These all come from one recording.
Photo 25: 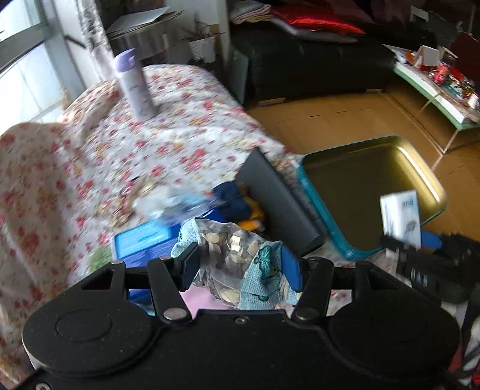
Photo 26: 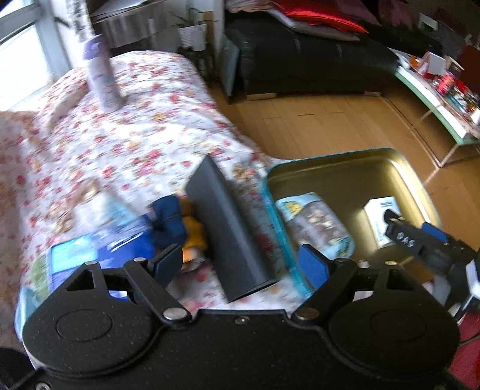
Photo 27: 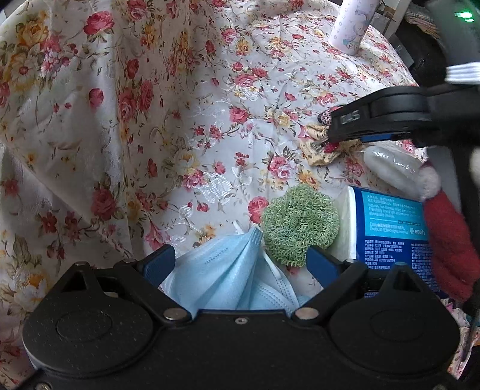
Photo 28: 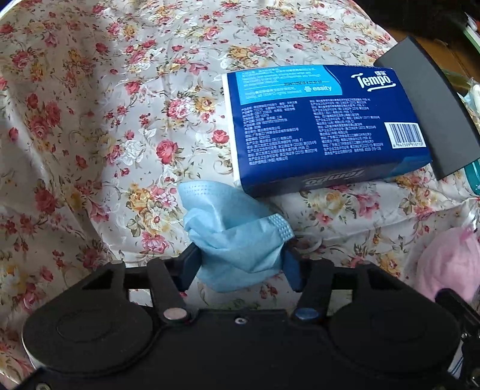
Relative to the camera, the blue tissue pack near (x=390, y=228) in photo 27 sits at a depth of 14.1 centimeters.
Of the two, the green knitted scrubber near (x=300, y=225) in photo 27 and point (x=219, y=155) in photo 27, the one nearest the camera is the green knitted scrubber near (x=300, y=225) in photo 27.
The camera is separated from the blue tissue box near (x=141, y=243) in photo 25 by 25.2 centimeters.
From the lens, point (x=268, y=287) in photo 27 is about 14.2 centimeters away.
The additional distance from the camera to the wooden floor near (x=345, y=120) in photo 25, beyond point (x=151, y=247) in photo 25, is 79.0 centimeters.
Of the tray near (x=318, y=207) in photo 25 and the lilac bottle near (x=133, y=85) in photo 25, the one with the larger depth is the lilac bottle.
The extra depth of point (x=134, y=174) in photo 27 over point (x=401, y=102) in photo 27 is 8.7 centimeters.
